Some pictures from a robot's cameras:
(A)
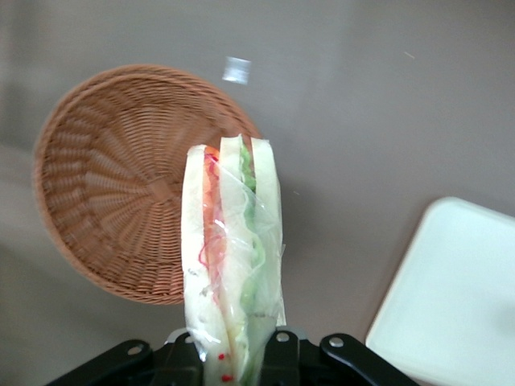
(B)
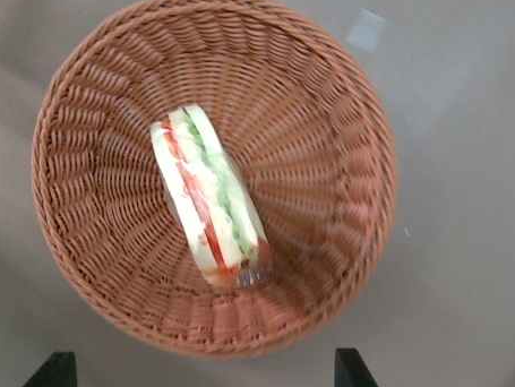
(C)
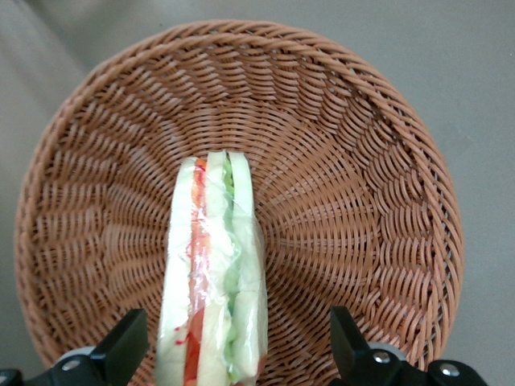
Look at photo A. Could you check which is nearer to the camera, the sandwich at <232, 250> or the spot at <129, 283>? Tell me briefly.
I'd say the sandwich at <232, 250>.
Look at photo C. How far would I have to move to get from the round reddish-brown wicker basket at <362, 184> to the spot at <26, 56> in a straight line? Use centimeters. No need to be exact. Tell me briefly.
Around 32 centimetres.
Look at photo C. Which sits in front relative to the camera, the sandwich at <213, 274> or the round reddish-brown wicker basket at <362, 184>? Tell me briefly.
The sandwich is nearer the lens.
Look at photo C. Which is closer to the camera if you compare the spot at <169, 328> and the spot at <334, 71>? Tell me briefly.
The spot at <169, 328> is closest.
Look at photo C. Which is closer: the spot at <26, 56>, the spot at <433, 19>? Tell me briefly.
The spot at <433, 19>, it seems.
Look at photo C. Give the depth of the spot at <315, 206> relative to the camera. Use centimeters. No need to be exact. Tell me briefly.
I'd estimate 23 centimetres.
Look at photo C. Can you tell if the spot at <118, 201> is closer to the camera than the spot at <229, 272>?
Nope.
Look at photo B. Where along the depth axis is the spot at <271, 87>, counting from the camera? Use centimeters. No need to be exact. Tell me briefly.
Depth: 37 centimetres.
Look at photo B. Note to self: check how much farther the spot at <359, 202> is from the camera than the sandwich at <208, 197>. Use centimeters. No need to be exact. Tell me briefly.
Depth difference is 6 centimetres.
